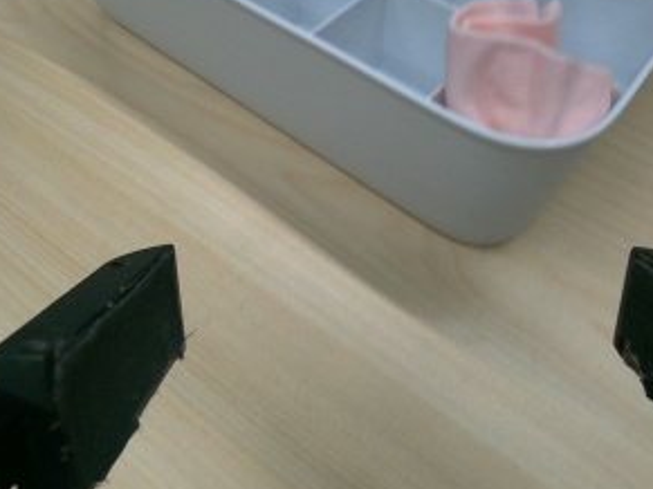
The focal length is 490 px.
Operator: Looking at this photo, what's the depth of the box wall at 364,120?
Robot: 19.5 cm or so.
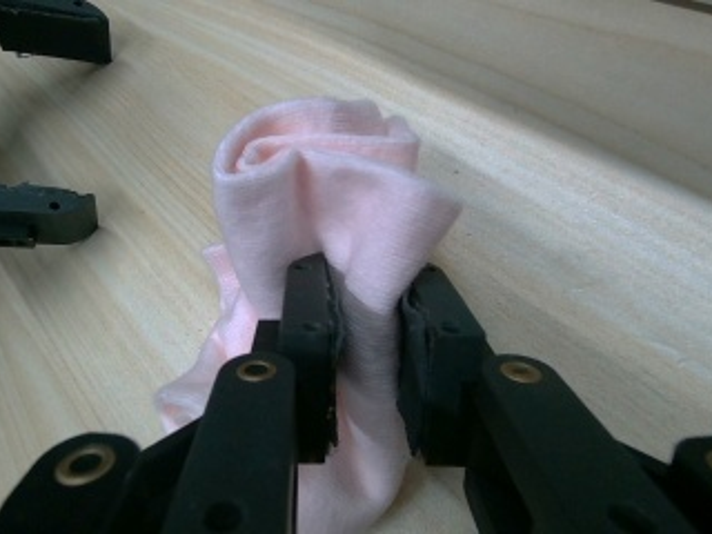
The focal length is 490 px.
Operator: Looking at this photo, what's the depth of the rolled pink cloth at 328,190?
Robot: 8.6 cm or so.
